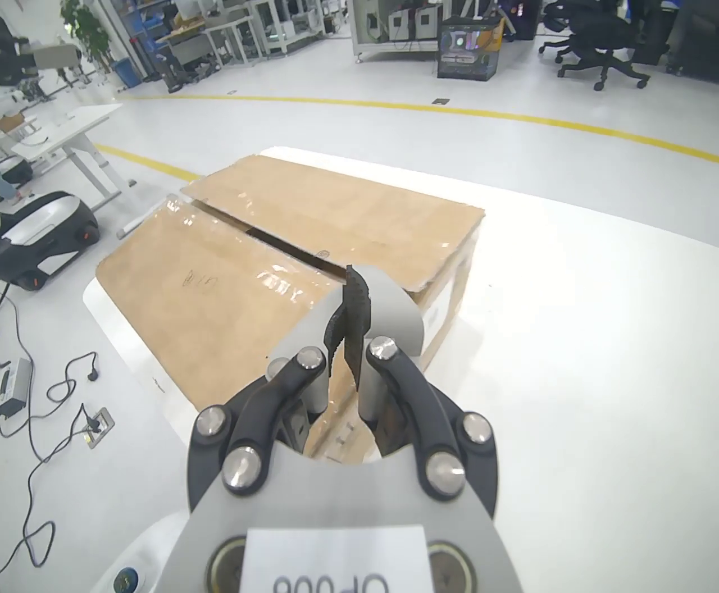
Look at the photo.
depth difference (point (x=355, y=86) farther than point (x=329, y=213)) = 7.6 feet
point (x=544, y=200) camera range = 1.4 feet
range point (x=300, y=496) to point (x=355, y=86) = 10.5 feet
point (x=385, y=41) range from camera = 9.0 feet
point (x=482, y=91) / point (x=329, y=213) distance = 8.5 feet
